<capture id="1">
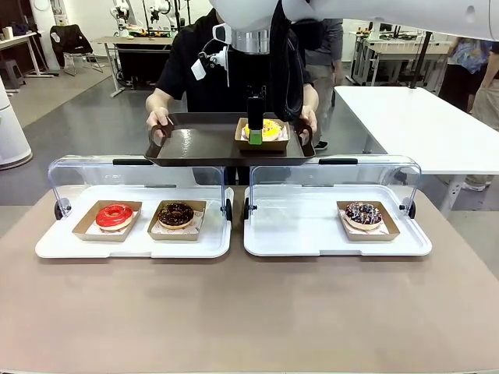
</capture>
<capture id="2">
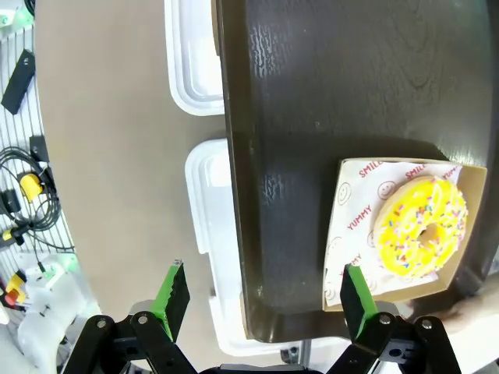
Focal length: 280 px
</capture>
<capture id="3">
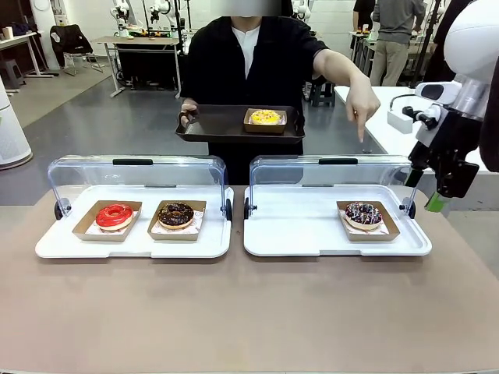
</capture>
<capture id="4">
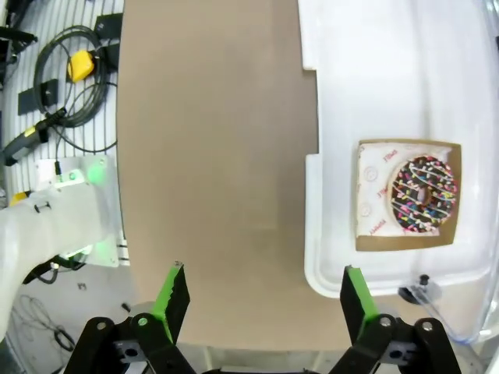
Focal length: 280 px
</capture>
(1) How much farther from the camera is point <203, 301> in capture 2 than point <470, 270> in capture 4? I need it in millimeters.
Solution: 203
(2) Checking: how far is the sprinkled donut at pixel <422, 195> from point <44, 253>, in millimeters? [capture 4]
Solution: 547
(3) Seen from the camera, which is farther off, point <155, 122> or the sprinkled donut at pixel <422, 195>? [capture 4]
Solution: point <155, 122>
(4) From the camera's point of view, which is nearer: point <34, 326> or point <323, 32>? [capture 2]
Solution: point <323, 32>
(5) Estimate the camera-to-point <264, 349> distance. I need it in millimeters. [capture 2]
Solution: 554
